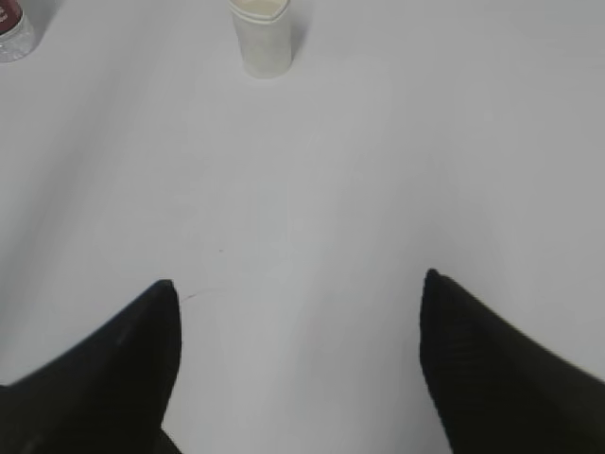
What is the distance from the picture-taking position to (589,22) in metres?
0.533

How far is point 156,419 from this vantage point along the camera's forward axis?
10.0 centimetres

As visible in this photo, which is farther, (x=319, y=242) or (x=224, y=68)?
(x=224, y=68)

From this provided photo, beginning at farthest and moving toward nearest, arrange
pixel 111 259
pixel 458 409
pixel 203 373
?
pixel 111 259 > pixel 203 373 > pixel 458 409

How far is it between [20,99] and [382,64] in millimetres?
393

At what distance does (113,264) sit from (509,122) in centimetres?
39.9

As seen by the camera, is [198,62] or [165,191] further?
[198,62]

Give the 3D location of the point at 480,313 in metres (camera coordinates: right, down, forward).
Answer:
(0.036, 0.021, 0.096)

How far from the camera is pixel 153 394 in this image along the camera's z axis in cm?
9.9

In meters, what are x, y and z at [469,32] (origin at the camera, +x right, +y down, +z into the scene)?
(0.187, -0.201, 0.531)

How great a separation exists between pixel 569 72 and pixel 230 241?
0.398 meters

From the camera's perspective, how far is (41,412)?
0.219ft

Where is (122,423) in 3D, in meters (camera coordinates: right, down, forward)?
(-0.033, 0.038, 0.084)

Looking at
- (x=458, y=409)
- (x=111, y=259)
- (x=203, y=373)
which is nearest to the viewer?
(x=458, y=409)

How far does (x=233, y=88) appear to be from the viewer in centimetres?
50.2

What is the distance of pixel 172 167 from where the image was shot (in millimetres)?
452

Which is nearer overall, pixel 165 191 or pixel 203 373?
pixel 203 373

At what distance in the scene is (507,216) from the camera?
41.4 centimetres

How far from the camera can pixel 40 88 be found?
50.9 cm

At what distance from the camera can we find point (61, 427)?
2.56 inches

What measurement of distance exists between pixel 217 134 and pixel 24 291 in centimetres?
22.1

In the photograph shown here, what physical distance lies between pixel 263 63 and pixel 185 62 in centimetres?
9.8

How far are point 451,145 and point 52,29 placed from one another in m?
0.478
